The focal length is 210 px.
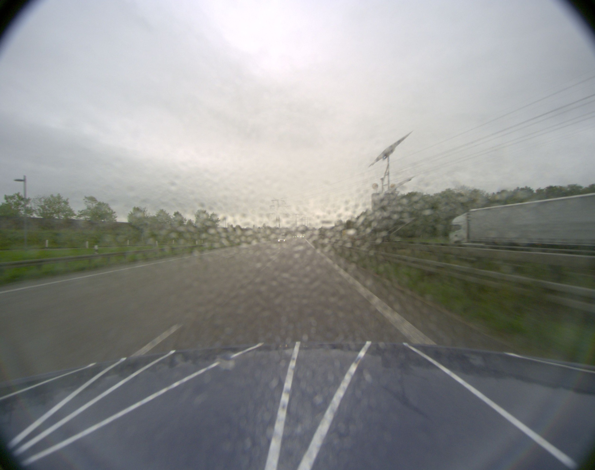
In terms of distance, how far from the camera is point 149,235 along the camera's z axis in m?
45.6

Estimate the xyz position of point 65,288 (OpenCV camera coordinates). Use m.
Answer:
(-8.80, 1.92, 7.90)

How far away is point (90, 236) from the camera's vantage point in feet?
113

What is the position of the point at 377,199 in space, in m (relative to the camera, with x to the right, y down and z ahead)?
(4.44, -2.12, 11.74)

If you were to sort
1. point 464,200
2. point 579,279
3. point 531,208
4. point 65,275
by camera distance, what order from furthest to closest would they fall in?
point 464,200, point 531,208, point 65,275, point 579,279

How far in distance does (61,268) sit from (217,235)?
61717 mm

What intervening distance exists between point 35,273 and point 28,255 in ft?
24.3

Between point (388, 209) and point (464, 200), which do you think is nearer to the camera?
point (388, 209)

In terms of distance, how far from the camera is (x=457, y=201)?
53.7 metres

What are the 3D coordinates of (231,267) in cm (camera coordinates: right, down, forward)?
(-372, 168, 1149)

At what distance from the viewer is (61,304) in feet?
18.9

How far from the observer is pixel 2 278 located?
9.51 meters

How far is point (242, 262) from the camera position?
13.9 meters

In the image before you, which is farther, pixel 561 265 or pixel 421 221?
pixel 421 221

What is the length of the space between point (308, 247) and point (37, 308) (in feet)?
81.9

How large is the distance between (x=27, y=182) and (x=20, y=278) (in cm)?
1397

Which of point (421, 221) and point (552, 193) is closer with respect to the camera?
point (552, 193)

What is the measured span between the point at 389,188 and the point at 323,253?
864cm

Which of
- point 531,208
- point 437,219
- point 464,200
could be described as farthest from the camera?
point 437,219

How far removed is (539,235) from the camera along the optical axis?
14147mm

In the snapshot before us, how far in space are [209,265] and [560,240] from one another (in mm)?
21870

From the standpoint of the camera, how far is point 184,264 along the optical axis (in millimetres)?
13289

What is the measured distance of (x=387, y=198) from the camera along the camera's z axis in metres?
11.7
